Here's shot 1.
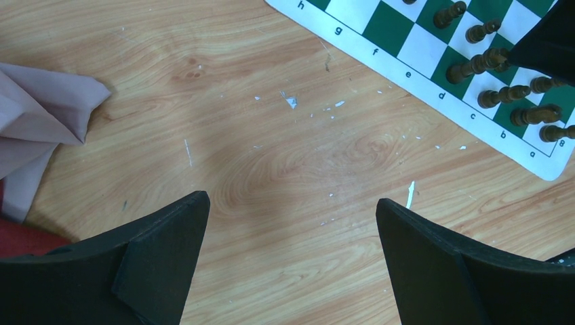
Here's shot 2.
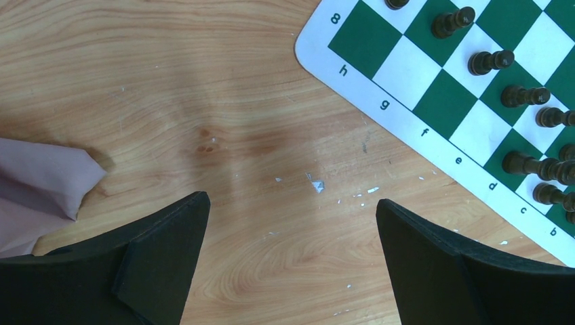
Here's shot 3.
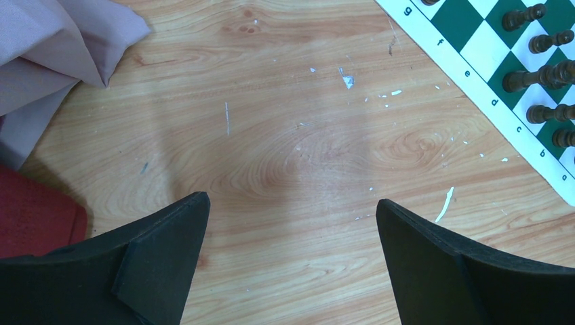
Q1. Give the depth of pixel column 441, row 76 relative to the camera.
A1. Approx. 24.0 cm.

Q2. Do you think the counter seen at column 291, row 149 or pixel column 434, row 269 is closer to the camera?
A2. Pixel column 434, row 269.

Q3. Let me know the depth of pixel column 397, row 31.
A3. Approx. 22.7 cm.

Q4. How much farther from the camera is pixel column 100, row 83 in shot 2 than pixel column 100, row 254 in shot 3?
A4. 11.0 cm.

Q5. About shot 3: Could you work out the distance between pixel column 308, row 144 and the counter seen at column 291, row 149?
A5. Approx. 1.3 cm.

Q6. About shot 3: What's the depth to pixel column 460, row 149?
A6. Approx. 25.2 cm.

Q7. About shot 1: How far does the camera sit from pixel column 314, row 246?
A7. Approx. 25.4 cm.

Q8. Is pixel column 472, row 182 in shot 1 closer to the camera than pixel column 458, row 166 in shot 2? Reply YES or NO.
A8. NO.

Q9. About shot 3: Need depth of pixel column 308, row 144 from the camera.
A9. Approx. 22.0 cm.

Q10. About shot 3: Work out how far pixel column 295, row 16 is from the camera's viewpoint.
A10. Approx. 20.8 cm.

